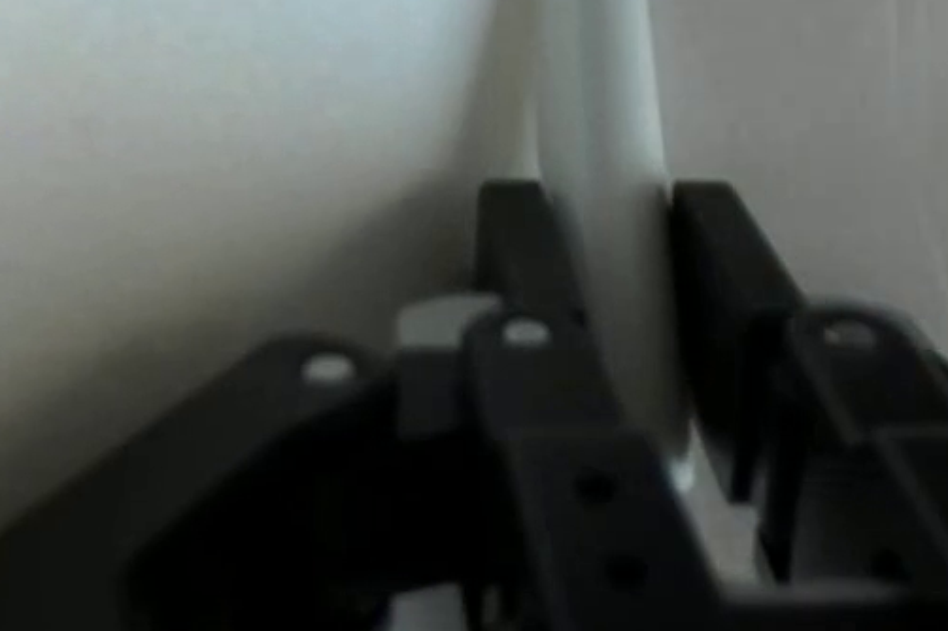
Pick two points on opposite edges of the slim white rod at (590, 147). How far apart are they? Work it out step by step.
True span ~ 1.5 cm
Endpoints: (536, 154), (664, 139)
Apparent span = sqrt((664 - 536)**2 + (154 - 139)**2) = 129 px
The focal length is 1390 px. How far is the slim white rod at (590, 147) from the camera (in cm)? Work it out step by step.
Depth = focal length * true span / apparent span = 1390 * 1.5 / 129 = 16.2 cm
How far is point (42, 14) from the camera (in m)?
0.13
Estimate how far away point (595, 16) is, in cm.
17.2
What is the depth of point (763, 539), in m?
0.14
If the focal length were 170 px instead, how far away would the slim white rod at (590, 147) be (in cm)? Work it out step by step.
Depth = focal length * true span / apparent span = 170 * 1.5 / 129 = 2.0 cm
